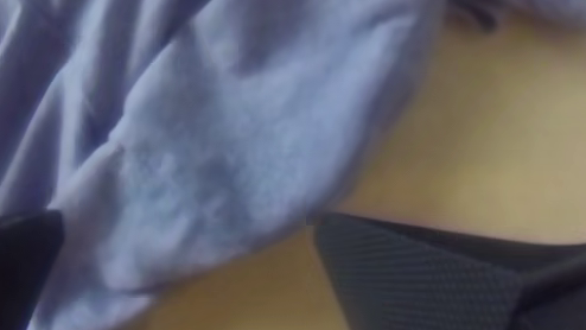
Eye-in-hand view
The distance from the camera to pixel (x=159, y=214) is 11.4 cm.
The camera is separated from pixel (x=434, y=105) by 17.0 cm.
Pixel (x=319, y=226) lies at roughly 11.8 cm from the camera.
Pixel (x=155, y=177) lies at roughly 11.3 cm from the camera.
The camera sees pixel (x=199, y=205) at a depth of 11.4 cm.
